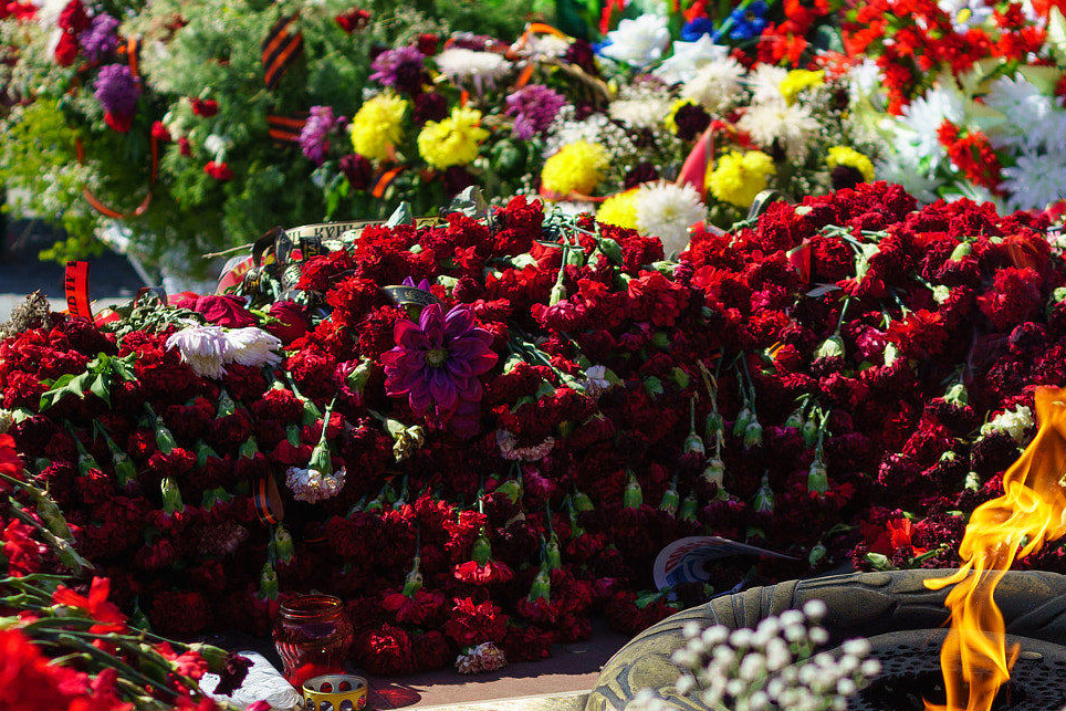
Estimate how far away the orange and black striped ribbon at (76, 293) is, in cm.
312.5
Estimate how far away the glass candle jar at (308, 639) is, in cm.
278.3
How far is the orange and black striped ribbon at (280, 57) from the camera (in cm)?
505.5
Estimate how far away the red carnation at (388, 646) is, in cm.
289.8
